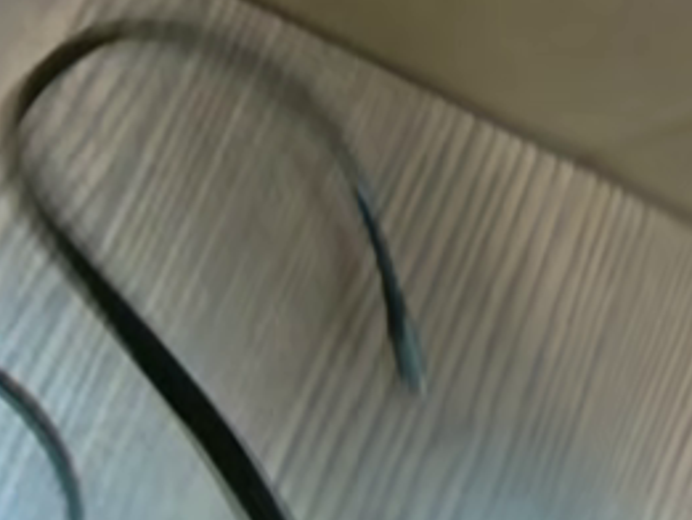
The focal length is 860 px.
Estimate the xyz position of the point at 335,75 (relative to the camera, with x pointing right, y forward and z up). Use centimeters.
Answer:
(-0.4, 32.8, 6.9)

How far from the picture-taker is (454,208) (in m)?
0.335

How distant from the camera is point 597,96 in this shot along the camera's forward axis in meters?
0.285

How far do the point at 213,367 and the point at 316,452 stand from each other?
0.163ft

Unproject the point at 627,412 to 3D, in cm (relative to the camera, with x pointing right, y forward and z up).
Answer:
(11.4, 34.6, -6.2)

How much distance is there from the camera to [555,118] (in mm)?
313

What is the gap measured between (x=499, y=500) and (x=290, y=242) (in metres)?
0.129

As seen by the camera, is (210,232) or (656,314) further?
(656,314)

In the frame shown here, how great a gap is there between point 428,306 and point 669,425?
4.53 inches

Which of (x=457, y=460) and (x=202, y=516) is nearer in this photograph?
(x=202, y=516)

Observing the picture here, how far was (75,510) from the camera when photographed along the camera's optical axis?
0.296 meters

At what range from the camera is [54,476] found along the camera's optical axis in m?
0.295

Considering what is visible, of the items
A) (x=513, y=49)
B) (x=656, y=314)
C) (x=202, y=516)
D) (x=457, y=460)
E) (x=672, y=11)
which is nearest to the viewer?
(x=672, y=11)

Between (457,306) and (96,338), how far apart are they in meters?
0.134

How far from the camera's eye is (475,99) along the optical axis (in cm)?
32.5

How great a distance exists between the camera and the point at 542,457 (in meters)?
0.337

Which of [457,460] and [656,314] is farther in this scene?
[656,314]

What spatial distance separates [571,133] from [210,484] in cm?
18.5

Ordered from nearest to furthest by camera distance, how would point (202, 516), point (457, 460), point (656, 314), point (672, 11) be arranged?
point (672, 11) → point (202, 516) → point (457, 460) → point (656, 314)

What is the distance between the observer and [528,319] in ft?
1.114

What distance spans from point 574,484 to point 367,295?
0.113m

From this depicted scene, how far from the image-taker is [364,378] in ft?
1.058

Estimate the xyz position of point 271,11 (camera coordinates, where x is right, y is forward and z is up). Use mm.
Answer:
(-28, 324, 92)
